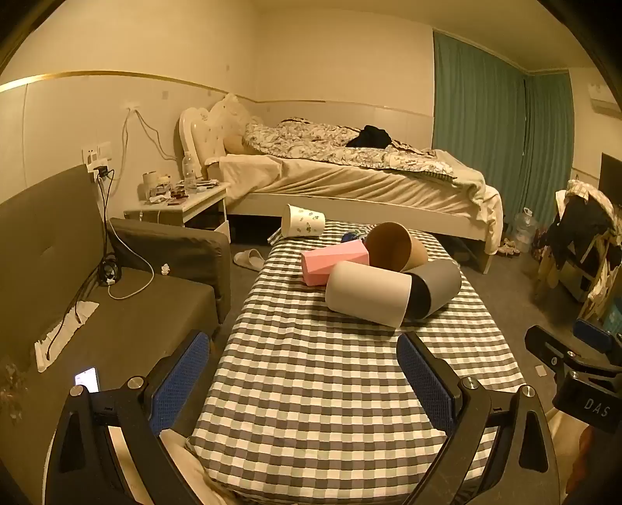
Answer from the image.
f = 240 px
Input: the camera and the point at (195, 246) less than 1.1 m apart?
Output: yes
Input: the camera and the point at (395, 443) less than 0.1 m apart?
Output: no
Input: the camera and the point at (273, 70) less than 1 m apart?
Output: no
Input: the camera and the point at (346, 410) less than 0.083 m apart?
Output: no
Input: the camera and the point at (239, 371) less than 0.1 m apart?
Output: no
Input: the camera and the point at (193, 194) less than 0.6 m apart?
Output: no
